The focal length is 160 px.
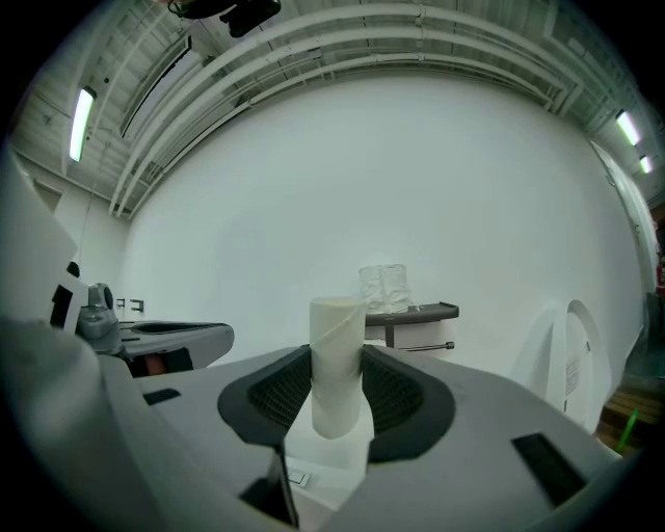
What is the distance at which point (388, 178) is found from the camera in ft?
1.515

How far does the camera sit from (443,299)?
1.167ft

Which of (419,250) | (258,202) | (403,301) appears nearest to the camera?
(403,301)

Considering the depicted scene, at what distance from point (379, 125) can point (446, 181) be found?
0.399 meters

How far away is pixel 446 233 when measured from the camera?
0.386 meters

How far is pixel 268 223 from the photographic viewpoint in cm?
53.0

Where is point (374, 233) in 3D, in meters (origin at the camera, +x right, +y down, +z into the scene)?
(0.115, -0.092, 0.432)

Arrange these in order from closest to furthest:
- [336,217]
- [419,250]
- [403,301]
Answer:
[403,301]
[419,250]
[336,217]

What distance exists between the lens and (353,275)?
0.421 m

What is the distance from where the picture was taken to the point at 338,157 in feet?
1.748

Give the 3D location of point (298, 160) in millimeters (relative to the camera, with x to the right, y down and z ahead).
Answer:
(-149, -445, 581)

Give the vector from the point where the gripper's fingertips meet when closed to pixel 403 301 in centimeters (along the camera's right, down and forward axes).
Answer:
(14.9, 2.1, 19.3)

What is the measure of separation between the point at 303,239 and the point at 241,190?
0.467 m

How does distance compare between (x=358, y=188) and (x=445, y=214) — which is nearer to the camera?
(x=445, y=214)

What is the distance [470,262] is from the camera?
35.5cm

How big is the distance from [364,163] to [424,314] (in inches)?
20.33

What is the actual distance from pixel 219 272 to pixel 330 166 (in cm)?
60.8

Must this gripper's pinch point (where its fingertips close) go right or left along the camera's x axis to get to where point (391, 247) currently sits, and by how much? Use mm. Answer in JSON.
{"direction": "right", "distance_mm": 164}

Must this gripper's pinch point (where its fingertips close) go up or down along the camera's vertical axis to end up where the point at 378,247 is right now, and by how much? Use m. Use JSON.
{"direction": "up", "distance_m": 0.103}

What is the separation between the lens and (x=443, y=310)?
0.269m

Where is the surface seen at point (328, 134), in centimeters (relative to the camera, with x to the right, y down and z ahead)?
(-2.3, -59.4, 58.7)

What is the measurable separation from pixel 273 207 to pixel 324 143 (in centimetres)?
35.9

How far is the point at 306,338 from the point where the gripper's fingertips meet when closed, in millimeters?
352

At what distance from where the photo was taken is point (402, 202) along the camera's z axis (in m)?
0.432

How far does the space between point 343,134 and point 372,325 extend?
74.5 centimetres

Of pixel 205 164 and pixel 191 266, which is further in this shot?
pixel 205 164
